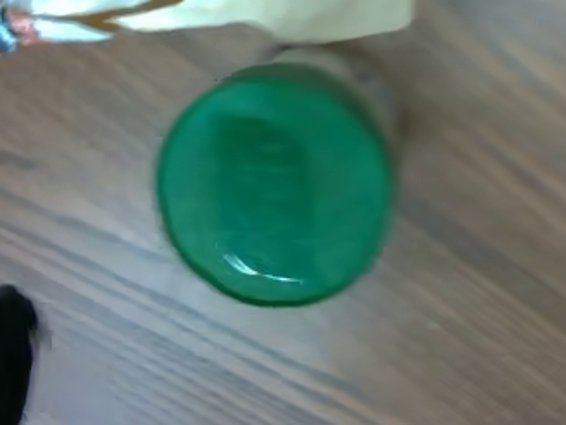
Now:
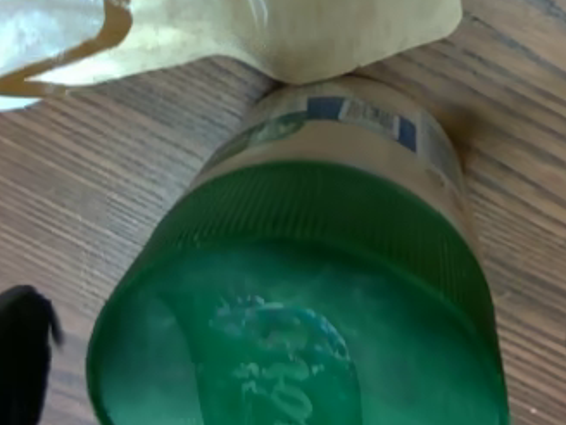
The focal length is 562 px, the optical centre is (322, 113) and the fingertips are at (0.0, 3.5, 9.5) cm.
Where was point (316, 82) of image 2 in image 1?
[311, 45]
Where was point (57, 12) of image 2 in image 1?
out of view
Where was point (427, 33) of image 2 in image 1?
[387, 24]
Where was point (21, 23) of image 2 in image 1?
out of view
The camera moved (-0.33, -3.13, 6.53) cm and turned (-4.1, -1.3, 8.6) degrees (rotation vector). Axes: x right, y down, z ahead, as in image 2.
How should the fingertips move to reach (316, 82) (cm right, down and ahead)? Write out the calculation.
In image 1: (311, 45)
Lens distortion: small
Corrected for the turn = (311, 45) rotated by (4.1, 1.3, -8.6) degrees = (310, 5)
Parallax in y = 5 − 82 = -77 px
Pixels from centre = 5 − 113 = -108 px
Depth = (focal length × move down − pixels from centre × move ahead) / parallax = (562 × (-3.13) − (-108) × 6.53) / (-77) = (-1759.06 − (-705.24)) / (-77) = -1053.82 / (-77) = 13.7 cm
Right of the camera = (x − centre x) × depth / focal length = (316 − 322) × 13.7 / 562 = -0.1 cm
Down from the camera = (y − centre y) × depth / focal length = (82 − 113) × 13.7 / 562 = -0.8 cm
From the fingertips = (right, down, depth) − fingertips = (-0.1, -0.8, 13.7) − (0.0, 3.5, 9.5) = (-0.1, -4.3, 4.2) cm
Is that point where the fingertips would close? no
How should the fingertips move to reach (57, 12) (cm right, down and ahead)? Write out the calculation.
In image 1: out of view, so can't triangulate
Depth by eye ≈ 13.6 cm
Right of the camera = (x − centre x) × depth / focal length = (57 − 322) × 13.6 / 562 = -6.4 cm
Down from the camera = (y − centre y) × depth / focal length = (12 − 113) × 13.6 / 562 = -2.4 cm
From the fingertips = (right, down, depth) − fingertips = (-6.4, -2.4, 13.6) − (0.0, 3.5, 9.5) = (-6.4, -5.9, 4.1) cm
Is that point where the fingertips would close? no
